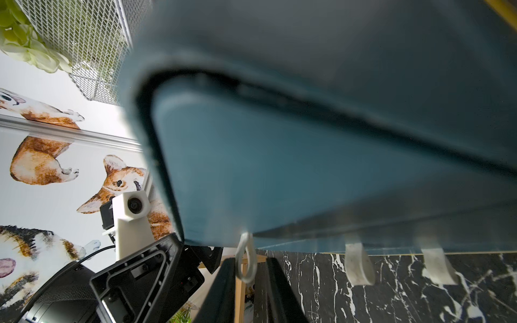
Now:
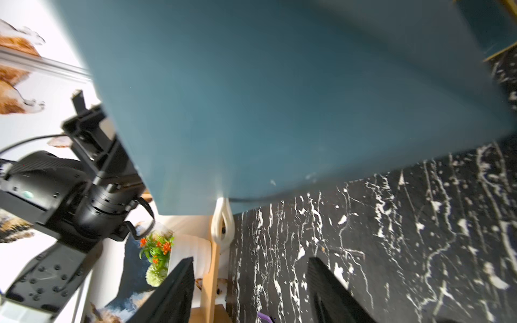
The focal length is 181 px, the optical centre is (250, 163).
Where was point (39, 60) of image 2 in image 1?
[79, 133]
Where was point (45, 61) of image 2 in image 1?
[83, 133]
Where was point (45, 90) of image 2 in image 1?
[81, 158]
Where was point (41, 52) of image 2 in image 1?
[81, 126]
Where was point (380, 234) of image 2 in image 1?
out of view
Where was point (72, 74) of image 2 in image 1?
[104, 142]
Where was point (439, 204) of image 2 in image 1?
out of view
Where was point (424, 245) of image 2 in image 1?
out of view
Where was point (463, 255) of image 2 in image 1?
out of view
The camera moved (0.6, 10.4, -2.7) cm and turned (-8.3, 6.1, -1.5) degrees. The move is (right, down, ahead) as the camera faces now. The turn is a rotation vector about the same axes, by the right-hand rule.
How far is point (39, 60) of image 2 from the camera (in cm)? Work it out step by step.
Match in image 1: (79, 133)
Lens distortion: small, but non-square pixels can throw off triangulation
Estimated depth ≈ 58.6 cm
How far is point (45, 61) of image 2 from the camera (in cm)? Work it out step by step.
Match in image 1: (83, 133)
Lens distortion: small, but non-square pixels can throw off triangulation
Estimated depth ≈ 59.0 cm
